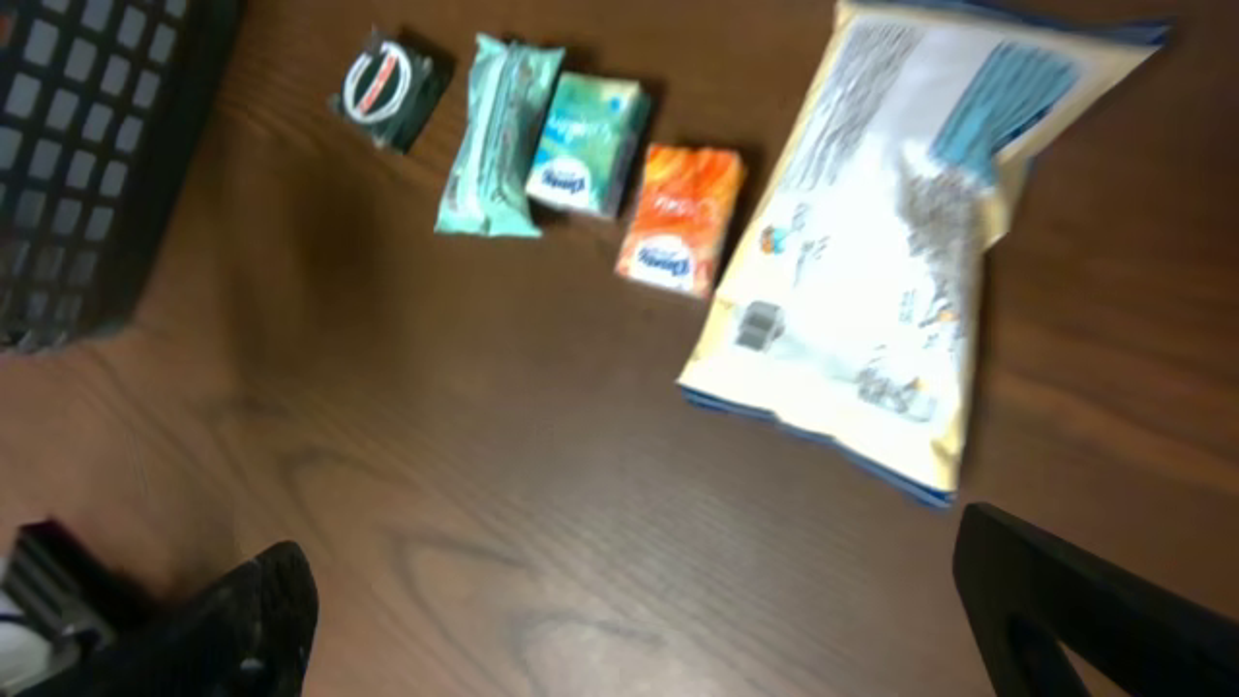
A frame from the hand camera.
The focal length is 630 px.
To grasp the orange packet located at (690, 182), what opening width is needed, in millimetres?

Around 48mm, I'd say.

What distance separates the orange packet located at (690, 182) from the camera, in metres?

About 0.322m from the camera.

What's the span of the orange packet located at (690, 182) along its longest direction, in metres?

Approximately 0.074m.

